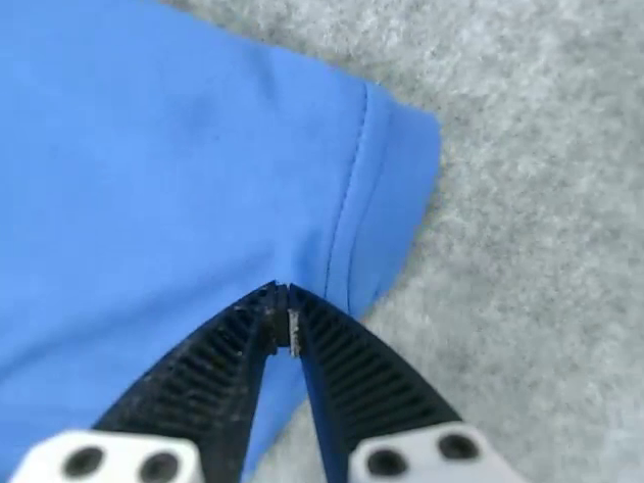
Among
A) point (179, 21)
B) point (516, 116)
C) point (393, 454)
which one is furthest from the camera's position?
point (516, 116)

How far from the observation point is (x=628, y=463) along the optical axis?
19.7 centimetres

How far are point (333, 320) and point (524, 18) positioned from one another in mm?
101

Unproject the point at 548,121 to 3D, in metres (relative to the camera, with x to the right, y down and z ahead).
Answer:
(0.070, -0.037, 0.143)

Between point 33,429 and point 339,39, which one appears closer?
point 339,39

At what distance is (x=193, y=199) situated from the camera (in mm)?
132

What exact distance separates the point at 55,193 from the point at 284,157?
0.213 feet

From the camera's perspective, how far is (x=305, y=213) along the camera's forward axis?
0.439 feet

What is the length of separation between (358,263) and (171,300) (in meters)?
0.06

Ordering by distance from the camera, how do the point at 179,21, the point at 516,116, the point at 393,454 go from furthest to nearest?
the point at 516,116, the point at 179,21, the point at 393,454

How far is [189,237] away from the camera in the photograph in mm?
135

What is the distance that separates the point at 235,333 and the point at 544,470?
15.6cm

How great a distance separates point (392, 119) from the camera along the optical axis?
131 mm

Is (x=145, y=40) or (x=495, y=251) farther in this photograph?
(x=495, y=251)

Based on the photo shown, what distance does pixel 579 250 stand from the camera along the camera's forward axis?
160mm

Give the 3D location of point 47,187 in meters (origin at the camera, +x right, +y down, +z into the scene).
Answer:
(-0.077, -0.015, 0.130)

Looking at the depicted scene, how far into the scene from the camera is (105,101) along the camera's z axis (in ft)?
0.40

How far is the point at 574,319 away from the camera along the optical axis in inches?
6.66

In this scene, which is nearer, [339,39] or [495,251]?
[339,39]

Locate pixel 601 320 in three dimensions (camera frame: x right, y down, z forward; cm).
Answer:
(10.2, 2.9, 17.1)

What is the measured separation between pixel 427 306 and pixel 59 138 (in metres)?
0.12

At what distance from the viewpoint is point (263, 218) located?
0.14 m

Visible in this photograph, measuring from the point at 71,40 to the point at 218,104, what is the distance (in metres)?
0.04
